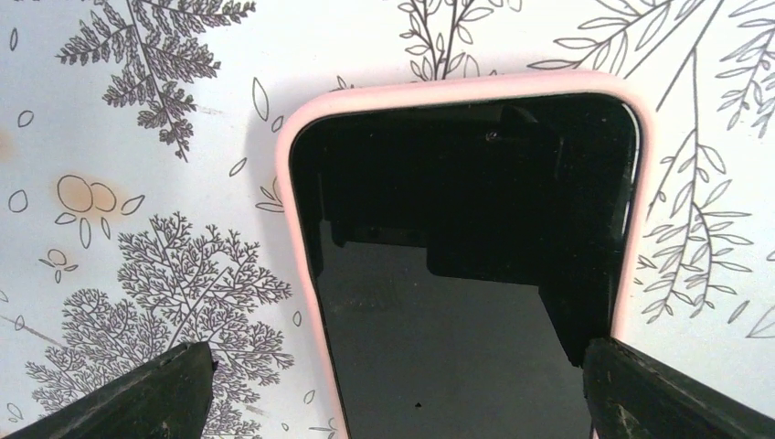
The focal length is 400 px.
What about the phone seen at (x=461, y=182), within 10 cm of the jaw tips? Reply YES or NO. YES
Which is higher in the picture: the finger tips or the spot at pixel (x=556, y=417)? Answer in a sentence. The finger tips are higher in the picture.
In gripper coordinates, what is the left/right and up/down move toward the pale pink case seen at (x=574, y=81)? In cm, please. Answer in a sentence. It's 3.4 cm right and 6.3 cm up in the gripper's frame.
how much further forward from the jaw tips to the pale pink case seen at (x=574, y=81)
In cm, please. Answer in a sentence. The along-axis distance from the fingertips to the pale pink case works out to 0.9 cm.
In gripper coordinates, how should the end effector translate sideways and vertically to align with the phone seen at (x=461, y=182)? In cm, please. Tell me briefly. The gripper should go 1.4 cm right and 4.2 cm up.
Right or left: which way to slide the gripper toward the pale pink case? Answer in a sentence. To reach the pale pink case, the hand has to go right.
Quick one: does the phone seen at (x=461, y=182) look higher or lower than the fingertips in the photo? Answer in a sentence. The phone seen at (x=461, y=182) is higher in the photo.
